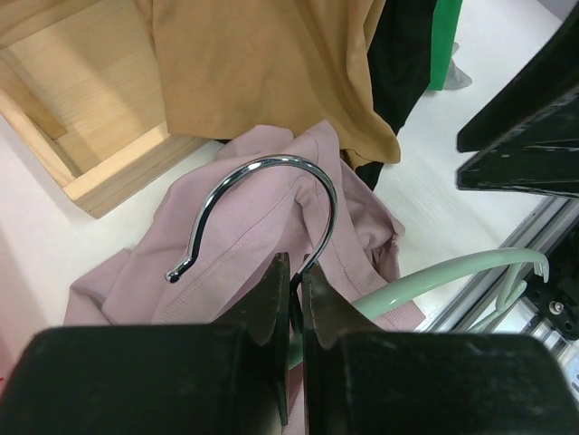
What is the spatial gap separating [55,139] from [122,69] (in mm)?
105

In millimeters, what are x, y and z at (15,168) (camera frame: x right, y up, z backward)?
(-273, 49, -342)

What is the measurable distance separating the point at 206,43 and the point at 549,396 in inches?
12.76

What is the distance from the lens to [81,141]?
0.353m

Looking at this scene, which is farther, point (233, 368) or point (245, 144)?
point (245, 144)

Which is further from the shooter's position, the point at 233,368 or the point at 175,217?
the point at 175,217

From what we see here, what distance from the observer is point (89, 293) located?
0.301m

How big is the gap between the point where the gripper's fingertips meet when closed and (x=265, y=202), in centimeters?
12.7

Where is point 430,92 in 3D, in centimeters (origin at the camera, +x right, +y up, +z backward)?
(16.5, 15.2, -42.6)

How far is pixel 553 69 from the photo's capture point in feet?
0.598

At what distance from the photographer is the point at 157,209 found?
12.41 inches

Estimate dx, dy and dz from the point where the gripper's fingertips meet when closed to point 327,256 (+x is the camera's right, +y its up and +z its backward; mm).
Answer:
(29, -16, -169)

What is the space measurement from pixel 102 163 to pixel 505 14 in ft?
1.796

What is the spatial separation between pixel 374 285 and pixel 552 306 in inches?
7.62

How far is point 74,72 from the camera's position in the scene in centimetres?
37.6

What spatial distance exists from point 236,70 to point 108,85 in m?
0.163

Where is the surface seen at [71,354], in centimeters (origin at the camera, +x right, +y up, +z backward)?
(-2.1, -1.3, -3.3)

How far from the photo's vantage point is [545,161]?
0.544 ft

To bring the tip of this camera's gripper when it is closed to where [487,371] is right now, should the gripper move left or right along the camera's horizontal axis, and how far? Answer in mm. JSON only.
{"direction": "right", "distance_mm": 16}

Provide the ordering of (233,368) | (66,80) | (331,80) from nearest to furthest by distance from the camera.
1. (233,368)
2. (331,80)
3. (66,80)

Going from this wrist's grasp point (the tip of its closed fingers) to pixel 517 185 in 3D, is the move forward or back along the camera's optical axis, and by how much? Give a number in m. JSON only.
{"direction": "forward", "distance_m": 0.028}

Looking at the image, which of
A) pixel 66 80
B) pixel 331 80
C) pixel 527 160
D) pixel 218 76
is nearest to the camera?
pixel 527 160

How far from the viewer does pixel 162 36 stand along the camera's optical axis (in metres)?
0.278

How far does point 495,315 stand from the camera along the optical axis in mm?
348

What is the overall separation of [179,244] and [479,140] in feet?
0.807

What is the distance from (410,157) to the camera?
1.297 ft

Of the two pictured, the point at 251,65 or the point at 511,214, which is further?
the point at 511,214
